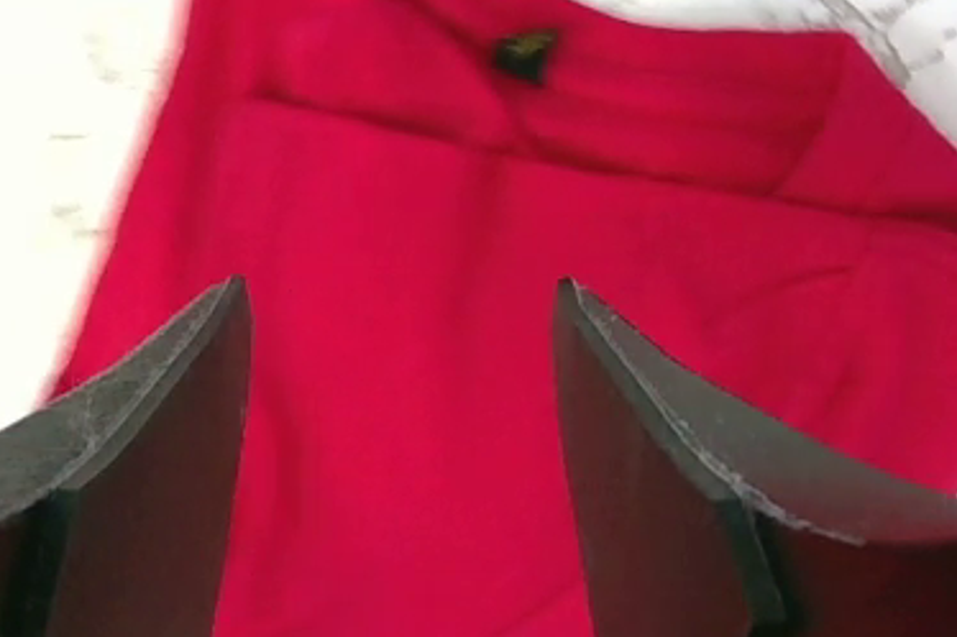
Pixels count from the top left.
the red cloth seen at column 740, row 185 depth estimate	0.245 m
lateral move to align with the red cloth	0.083 m to the right
